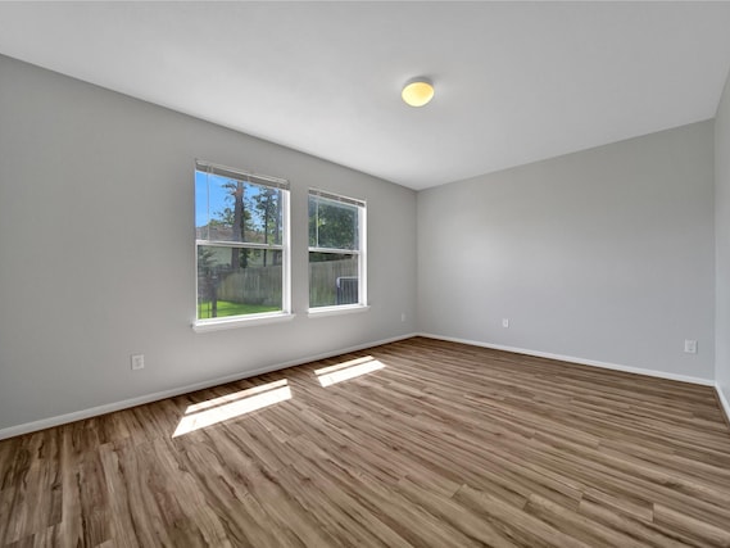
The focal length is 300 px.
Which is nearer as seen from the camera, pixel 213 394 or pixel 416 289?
pixel 213 394

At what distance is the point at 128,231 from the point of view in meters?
2.66

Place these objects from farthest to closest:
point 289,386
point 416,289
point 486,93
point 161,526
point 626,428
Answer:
1. point 416,289
2. point 289,386
3. point 486,93
4. point 626,428
5. point 161,526

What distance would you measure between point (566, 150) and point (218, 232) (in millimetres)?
4132

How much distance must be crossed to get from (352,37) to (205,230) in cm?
217

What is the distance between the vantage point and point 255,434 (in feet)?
7.12

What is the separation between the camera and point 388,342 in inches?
194

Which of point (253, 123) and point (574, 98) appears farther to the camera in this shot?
point (253, 123)

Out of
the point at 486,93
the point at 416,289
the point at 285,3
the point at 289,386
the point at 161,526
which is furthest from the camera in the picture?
the point at 416,289

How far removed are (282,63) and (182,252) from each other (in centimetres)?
186

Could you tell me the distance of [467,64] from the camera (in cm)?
216

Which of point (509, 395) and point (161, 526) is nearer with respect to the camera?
point (161, 526)

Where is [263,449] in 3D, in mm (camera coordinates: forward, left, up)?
(1983, 636, -1121)

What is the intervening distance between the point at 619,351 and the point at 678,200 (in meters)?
1.71

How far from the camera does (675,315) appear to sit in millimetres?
2984

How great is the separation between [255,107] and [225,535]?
9.91 ft

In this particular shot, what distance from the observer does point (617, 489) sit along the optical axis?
58.6 inches

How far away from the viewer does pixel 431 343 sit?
4813 mm

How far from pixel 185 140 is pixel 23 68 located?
1.01m

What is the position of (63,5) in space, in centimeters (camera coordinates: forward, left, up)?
(182, 169, 151)

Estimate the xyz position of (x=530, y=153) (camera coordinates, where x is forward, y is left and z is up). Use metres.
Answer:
(3.71, -2.09, 1.51)

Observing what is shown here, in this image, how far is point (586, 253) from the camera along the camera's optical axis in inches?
141

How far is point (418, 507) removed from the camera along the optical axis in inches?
56.9
